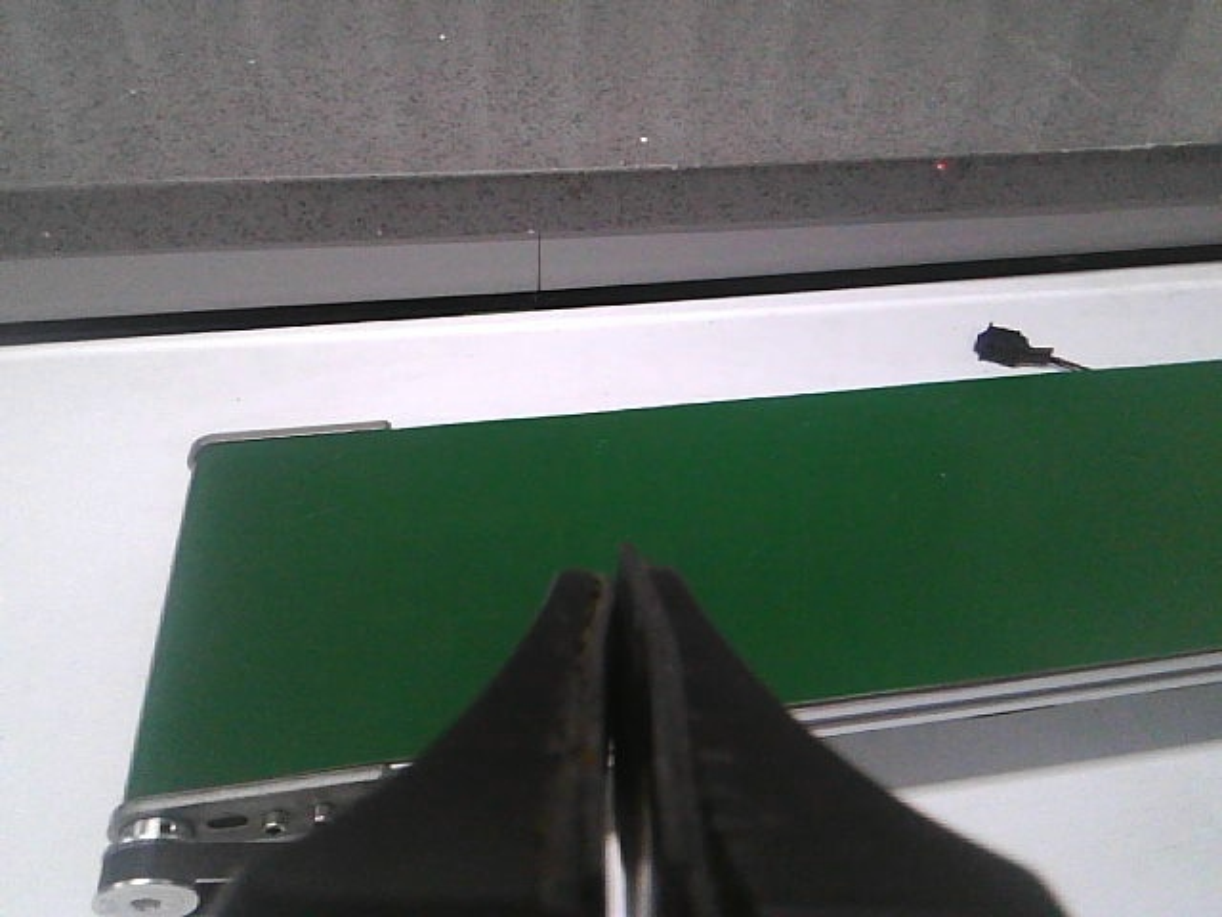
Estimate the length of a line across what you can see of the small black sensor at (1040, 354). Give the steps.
Real size ≈ 5.9 cm
Edge pixels: (977, 340), (1077, 363)
Size in the image = √((1077 − 977)² + (363 − 340)²) = 103 px
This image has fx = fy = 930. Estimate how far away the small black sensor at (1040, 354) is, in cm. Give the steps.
Distance = focal length × real size / size in the image = 930 × 5.9 / 103 = 53.3 cm
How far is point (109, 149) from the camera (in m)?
0.505
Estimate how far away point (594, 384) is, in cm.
52.9
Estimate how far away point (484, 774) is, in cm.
7.0
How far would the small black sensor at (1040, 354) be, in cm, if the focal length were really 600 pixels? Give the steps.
Distance = focal length × real size / size in the image = 600 × 5.9 / 103 = 34.4 cm
